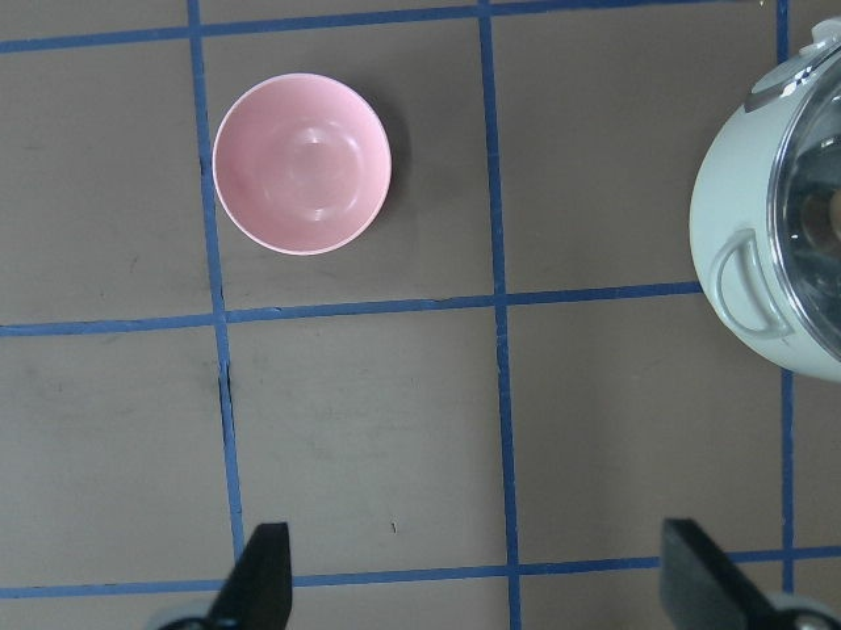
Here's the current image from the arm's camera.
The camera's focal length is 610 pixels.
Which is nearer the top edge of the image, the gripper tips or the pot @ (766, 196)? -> the pot @ (766, 196)
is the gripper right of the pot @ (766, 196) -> no
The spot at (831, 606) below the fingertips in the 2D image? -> yes
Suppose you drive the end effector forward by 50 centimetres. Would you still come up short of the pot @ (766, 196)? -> no
